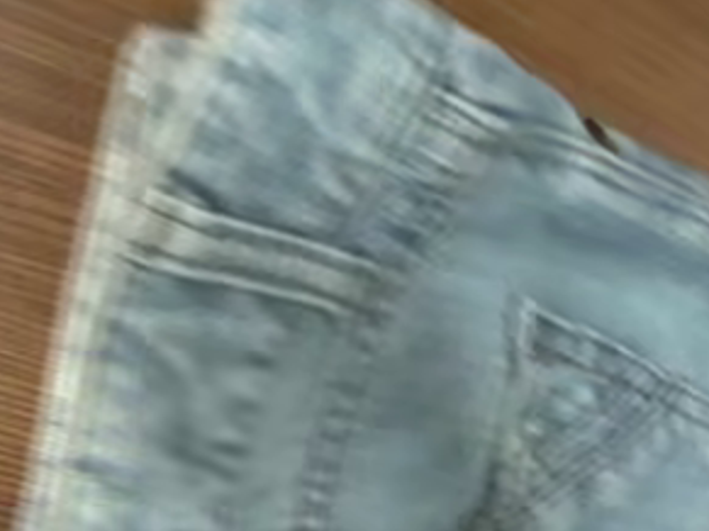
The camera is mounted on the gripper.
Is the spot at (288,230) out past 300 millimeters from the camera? No
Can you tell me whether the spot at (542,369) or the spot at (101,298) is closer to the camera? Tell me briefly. The spot at (101,298) is closer.
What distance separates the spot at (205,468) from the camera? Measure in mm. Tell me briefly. The depth is 188 millimeters.
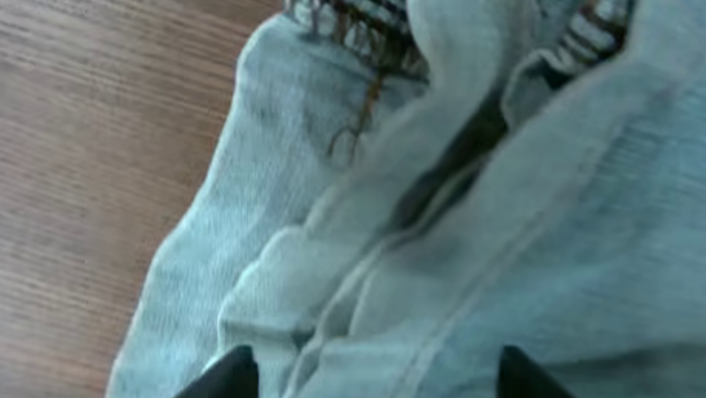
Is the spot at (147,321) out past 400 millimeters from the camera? No
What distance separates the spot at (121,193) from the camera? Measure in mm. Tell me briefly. The depth is 165 millimeters.
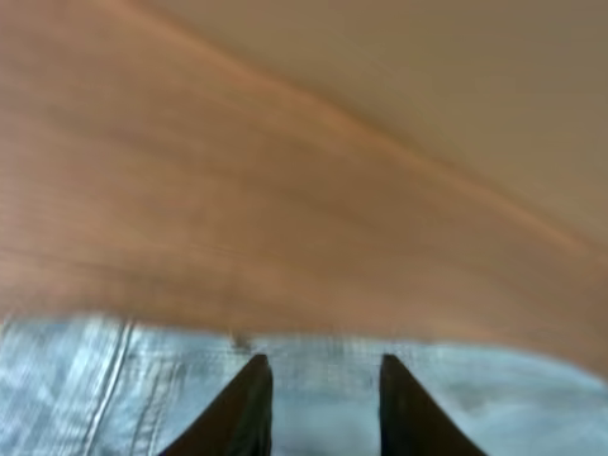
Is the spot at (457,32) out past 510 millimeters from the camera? No
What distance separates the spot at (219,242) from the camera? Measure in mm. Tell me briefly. The depth is 248 millimeters.
